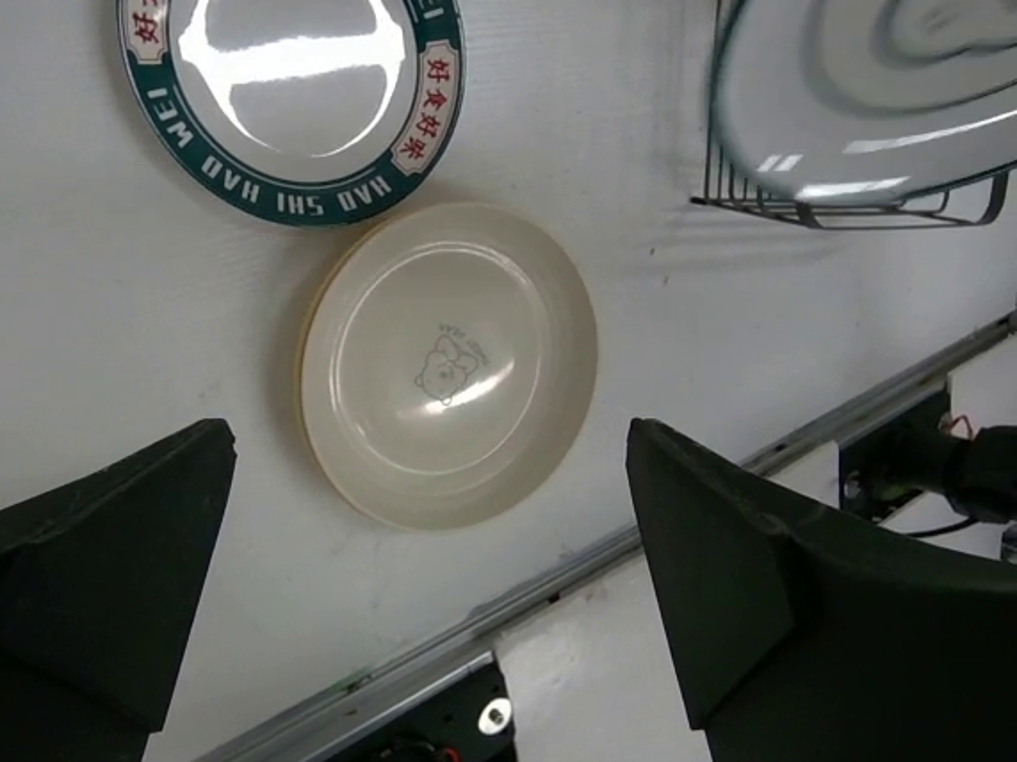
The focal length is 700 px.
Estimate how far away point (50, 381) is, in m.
0.330
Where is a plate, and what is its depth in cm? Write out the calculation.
Pixel: (294, 63)
Opposite edges: (129, 73), (463, 73)
Size in the image = 463 - 129 = 334 px
Physical size ≈ 17.4 cm
Distance from the camera = focal length · physical size / size in the image = 700 · 17.4 / 334 = 36.5 cm
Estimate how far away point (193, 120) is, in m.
0.333
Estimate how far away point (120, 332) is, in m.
0.342
